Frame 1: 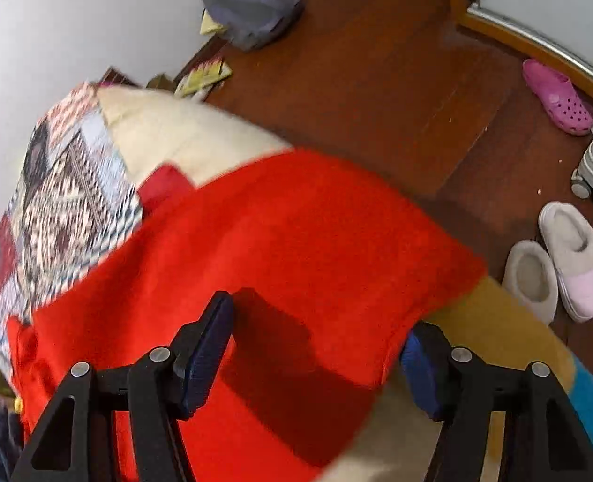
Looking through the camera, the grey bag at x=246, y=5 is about 0.77 m away.
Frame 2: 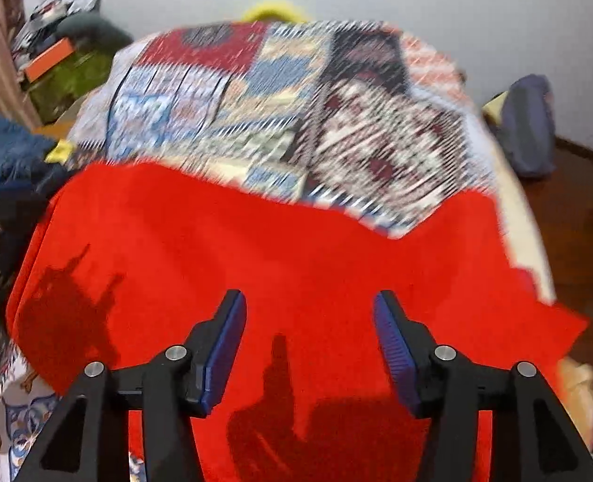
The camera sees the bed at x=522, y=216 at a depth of 0.29 m.
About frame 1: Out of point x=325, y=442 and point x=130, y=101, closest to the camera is point x=325, y=442.
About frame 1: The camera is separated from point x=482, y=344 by 0.10 m.
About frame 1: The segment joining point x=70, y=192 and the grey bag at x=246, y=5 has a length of 0.92 m.
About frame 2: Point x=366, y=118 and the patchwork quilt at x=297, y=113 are 0.09 m apart.
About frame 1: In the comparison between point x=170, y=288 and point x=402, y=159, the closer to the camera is point x=170, y=288.
